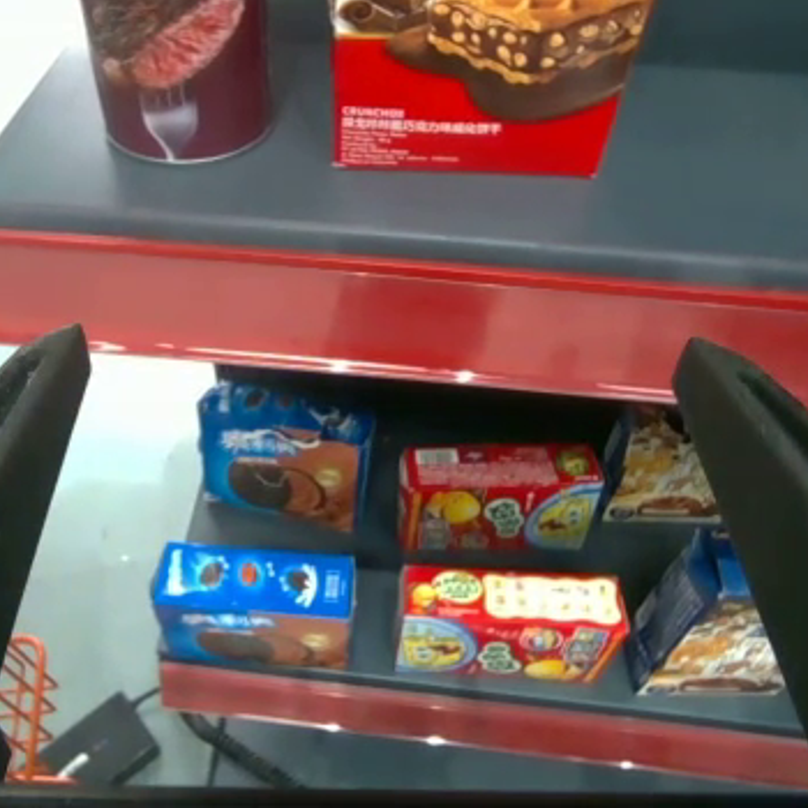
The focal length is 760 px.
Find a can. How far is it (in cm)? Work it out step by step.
Location: (174, 26)
Edges: (95, 72), (266, 64)
Size in pixels = √((266 − 95)² + (72 − 64)²) = 171 px
Actual size ≈ 5.9 cm
Depth = focal length × actual size / size in pixels = 760 × 5.9 / 171 = 26.2 cm
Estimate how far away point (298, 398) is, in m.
0.618
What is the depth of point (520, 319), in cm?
24.9
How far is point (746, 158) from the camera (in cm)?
27.9
